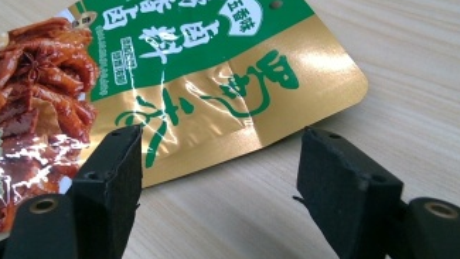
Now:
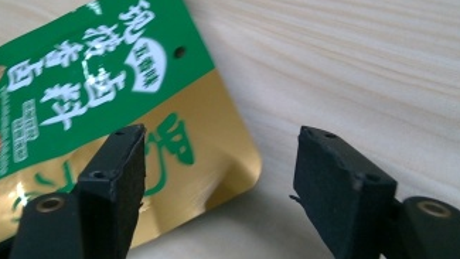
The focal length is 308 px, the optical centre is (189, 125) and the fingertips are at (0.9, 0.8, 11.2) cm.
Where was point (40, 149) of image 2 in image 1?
[140, 76]
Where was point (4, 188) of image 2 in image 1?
[107, 106]
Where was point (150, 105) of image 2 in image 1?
[248, 45]
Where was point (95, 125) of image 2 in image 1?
[191, 61]
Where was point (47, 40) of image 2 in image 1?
out of view
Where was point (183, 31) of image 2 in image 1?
out of view
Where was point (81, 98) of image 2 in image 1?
[176, 39]
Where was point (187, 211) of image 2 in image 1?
[289, 127]
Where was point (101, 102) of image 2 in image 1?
[196, 44]
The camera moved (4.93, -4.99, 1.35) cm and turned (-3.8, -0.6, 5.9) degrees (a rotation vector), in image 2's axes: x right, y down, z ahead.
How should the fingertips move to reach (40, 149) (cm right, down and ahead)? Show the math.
Same point in image 1: (140, 76)
Lens distortion: small
Corrected for the turn = (140, 76) rotated by (3.8, 0.6, -5.9) degrees = (137, 60)
Parallax in x = 137 − 40 = 97 px
Pixels from centre = 137 − 189 = -52 px
Depth = (focal length × move right − pixels from centre × move ahead) / parallax = (308 × 4.93 − (-52) × 1.35) / 97 = (1518.44 − (-70.2)) / 97 = 1588.64 / 97 = 16.4 cm
Right of the camera = (x − centre x) × depth / focal length = (40 − 189) × 16.4 / 308 = -7.9 cm
Down from the camera = (y − centre y) × depth / focal length = (149 − 125) × 16.4 / 308 = 1.3 cm
From the fingertips = (right, down, depth) − fingertips = (-7.9, 1.3, 16.4) − (0.9, 0.8, 11.2) = (-8.8, 0.5, 5.2) cm
If I closed now, would that point be between the fingertips? no
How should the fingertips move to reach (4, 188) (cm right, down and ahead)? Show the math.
Same point in image 1: (107, 106)
Lens distortion: small
Corrected for the turn = (107, 106) rotated by (3.8, 0.6, -5.9) degrees = (107, 94)
Parallax in x = 107 − 4 = 103 px
Pixels from centre = 107 − 189 = -82 px
Depth = (focal length × move right − pixels from centre × move ahead) / parallax = (308 × 4.93 − (-82) × 1.35) / 103 = (1518.44 − (-110.7)) / 103 = 1629.14 / 103 = 15.8 cm
Right of the camera = (x − centre x) × depth / focal length = (4 − 189) × 15.8 / 308 = -9.5 cm
Down from the camera = (y − centre y) × depth / focal length = (188 − 125) × 15.8 / 308 = 3.2 cm
From the fingertips = (right, down, depth) − fingertips = (-9.5, 3.2, 15.8) − (0.9, 0.8, 11.2) = (-10.4, 2.4, 4.6) cm
If I closed now, would that point be between the fingertips? no
